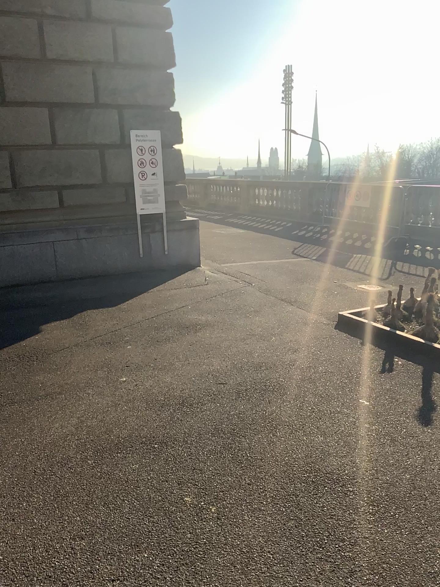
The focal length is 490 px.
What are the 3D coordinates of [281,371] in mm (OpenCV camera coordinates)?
(479, 643, 3715)

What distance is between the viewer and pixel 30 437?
110 inches

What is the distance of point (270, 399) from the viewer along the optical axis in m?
3.24

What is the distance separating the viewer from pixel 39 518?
2.14m

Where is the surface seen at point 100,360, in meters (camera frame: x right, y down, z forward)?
(-0.94, 0.58, 3.89)

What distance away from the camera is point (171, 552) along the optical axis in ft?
6.35

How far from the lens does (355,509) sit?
2.16 metres

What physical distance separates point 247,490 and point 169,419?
825mm

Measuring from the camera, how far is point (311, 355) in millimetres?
4062

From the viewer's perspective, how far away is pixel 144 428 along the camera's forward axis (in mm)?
2879

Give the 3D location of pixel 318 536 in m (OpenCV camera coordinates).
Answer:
(0.41, 1.03, 2.01)

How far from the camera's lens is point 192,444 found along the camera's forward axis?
271 centimetres

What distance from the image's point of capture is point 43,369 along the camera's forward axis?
3719mm

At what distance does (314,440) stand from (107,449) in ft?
3.75

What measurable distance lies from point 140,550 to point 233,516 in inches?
16.8

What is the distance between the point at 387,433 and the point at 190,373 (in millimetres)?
1476

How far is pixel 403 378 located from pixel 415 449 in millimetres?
1005

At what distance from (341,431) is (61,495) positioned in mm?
1548
